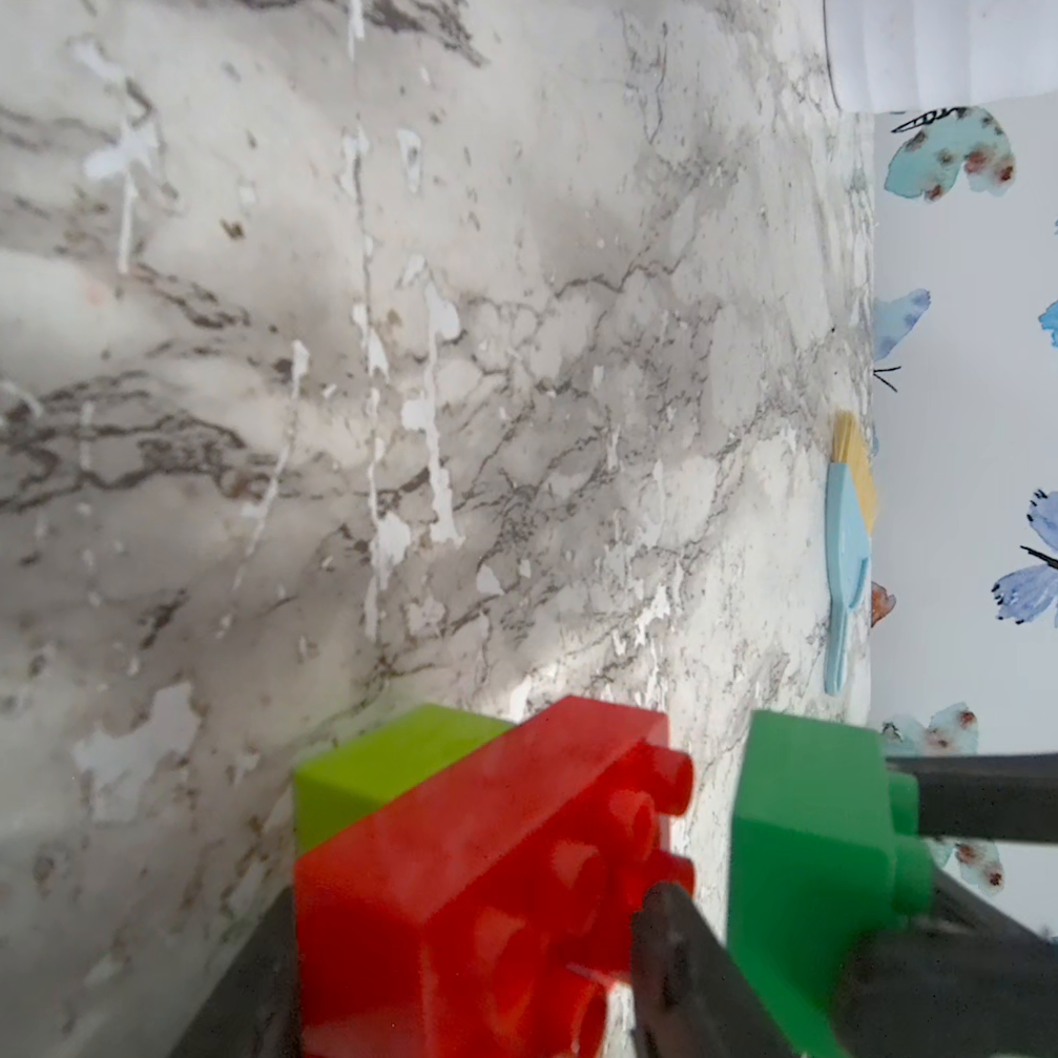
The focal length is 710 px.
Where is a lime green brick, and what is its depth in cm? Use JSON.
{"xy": [348, 782], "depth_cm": 8.7}
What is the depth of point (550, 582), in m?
0.151
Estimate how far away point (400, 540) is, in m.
0.113
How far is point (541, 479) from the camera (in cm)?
14.7
